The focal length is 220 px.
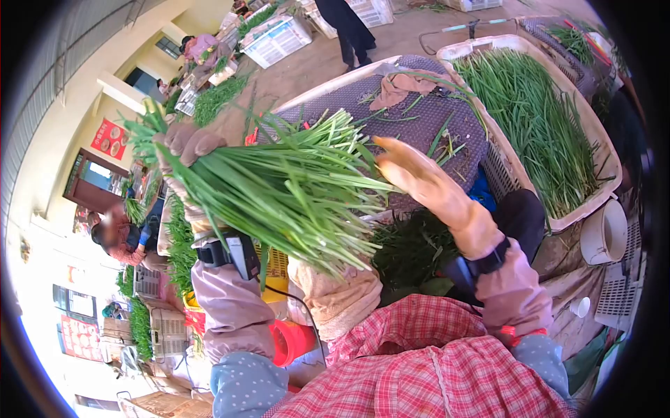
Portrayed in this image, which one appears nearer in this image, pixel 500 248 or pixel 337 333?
pixel 500 248

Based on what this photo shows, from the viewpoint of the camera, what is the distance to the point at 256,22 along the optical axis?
161.5 cm

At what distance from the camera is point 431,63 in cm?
51.4

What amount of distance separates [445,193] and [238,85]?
2.44m

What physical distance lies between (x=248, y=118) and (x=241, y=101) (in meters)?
0.41

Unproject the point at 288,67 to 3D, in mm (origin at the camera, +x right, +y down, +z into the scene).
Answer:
(-348, -1197, 1586)

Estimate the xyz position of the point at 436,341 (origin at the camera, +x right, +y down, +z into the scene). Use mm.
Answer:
(177, 225, 264)

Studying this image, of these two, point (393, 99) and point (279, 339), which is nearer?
point (393, 99)

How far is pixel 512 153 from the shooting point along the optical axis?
13.86 inches

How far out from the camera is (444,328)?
0.27 metres

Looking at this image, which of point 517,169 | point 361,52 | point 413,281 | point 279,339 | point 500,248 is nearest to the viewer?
point 500,248

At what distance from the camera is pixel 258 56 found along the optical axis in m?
1.63

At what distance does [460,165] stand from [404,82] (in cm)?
28.6

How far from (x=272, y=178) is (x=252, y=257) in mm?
107

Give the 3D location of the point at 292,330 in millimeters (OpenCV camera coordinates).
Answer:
(-135, 478, 705)

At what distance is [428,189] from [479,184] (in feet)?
2.00

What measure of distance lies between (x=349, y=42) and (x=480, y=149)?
40.23 inches

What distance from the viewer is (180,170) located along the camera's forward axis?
0.626ft

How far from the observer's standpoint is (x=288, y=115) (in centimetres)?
71.8

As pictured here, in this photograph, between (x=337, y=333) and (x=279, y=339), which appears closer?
(x=337, y=333)

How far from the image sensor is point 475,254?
21.7 cm

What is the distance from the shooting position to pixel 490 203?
0.63 meters

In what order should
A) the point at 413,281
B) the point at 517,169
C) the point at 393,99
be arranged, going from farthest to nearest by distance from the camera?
the point at 413,281, the point at 393,99, the point at 517,169
